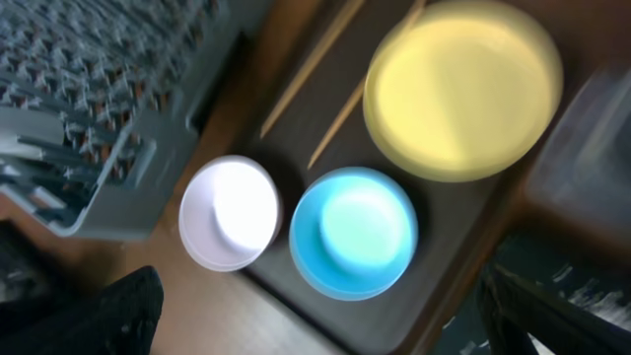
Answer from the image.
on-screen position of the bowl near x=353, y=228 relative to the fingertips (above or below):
above
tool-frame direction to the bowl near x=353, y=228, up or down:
down
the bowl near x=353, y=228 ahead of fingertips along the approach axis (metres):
0.225
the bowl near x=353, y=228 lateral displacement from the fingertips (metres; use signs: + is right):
+0.043
